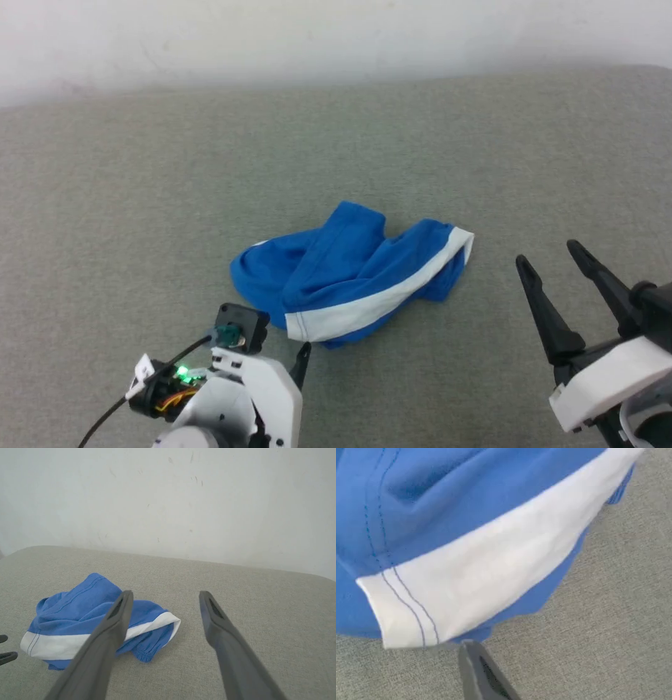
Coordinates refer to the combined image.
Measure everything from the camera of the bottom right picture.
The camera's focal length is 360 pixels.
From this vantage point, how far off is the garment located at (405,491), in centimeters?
10.8 centimeters.
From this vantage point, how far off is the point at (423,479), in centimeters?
11.2 centimeters.
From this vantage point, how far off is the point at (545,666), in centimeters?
19.7 centimeters.
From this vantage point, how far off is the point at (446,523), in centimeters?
11.5 centimeters.
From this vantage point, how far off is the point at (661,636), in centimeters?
23.1 centimeters.
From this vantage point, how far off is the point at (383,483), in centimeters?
10.2 centimeters.
